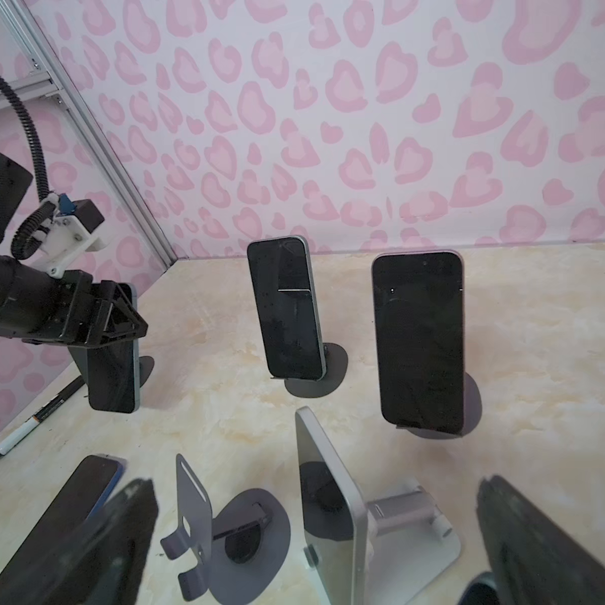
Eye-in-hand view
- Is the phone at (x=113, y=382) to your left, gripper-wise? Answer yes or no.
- yes
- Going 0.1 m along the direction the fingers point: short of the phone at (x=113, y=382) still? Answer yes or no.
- yes
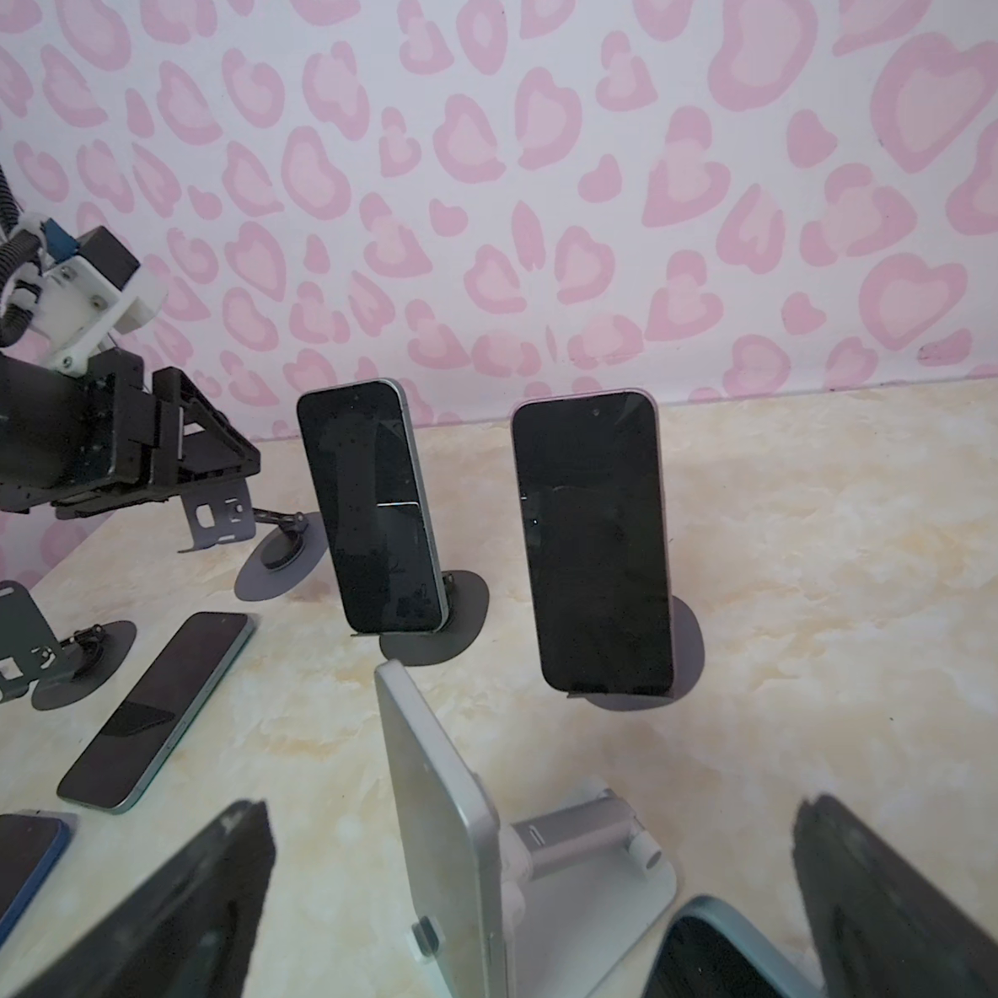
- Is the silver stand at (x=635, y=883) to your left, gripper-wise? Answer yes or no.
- no
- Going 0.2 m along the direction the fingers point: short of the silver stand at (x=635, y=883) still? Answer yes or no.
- no
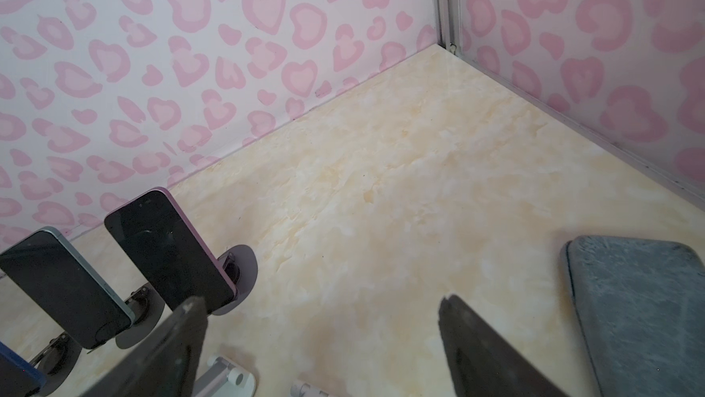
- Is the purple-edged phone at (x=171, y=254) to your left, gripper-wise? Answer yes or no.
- yes
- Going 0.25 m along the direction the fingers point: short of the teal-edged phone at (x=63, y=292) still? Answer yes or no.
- no
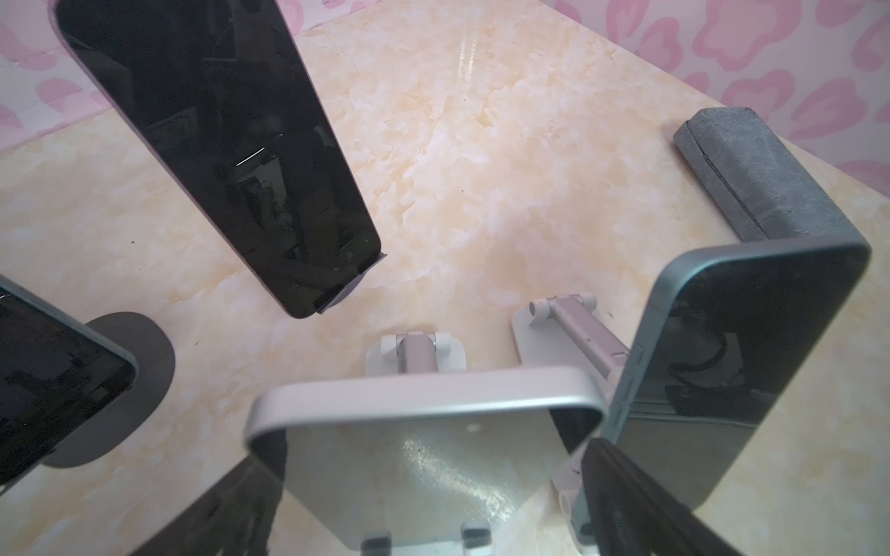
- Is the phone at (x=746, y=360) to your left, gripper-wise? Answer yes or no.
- no
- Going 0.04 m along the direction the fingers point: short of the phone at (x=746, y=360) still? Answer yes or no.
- no
